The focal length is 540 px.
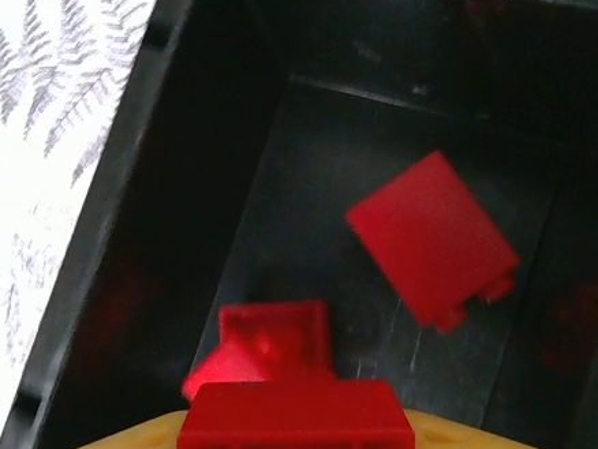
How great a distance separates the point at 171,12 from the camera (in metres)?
0.123

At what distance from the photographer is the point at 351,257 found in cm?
18.3

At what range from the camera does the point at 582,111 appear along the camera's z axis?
14.0cm

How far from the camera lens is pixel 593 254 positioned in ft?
0.392

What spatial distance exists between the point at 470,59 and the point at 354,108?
0.057m

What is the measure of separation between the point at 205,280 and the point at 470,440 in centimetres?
11.7

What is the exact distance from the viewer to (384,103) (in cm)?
18.6

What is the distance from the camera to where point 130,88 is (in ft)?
0.403

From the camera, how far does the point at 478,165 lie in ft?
0.581

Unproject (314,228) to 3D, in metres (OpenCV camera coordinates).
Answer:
(0.005, 0.001, 0.186)

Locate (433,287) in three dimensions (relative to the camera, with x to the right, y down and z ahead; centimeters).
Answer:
(3.7, 1.7, 14.6)

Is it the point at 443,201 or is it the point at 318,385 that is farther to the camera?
the point at 443,201

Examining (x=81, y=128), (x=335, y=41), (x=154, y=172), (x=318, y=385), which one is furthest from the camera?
(x=81, y=128)

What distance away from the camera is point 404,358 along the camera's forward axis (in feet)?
0.573

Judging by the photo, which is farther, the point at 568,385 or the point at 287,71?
the point at 287,71

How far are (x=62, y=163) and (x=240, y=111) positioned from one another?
9.3 centimetres

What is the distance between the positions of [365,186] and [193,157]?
65 millimetres

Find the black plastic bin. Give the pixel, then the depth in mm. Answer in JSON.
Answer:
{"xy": [141, 220], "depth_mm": 130}

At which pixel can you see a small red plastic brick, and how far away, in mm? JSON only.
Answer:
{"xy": [296, 445], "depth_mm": 67}
